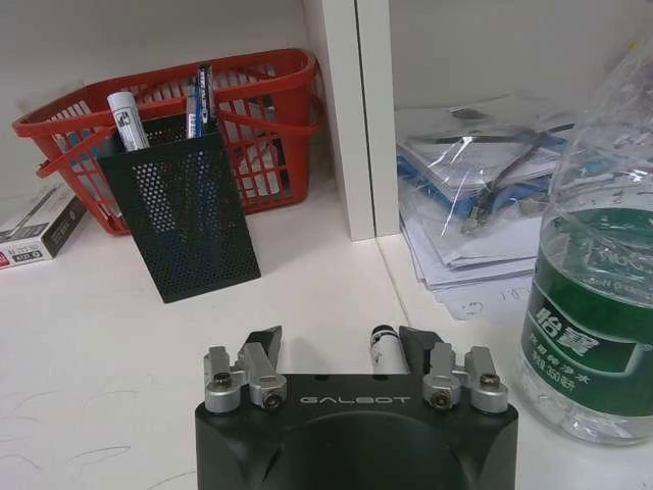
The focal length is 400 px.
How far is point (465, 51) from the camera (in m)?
0.469
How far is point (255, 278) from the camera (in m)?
0.293
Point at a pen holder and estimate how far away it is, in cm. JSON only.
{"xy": [173, 188], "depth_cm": 24.4}
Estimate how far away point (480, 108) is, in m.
0.461
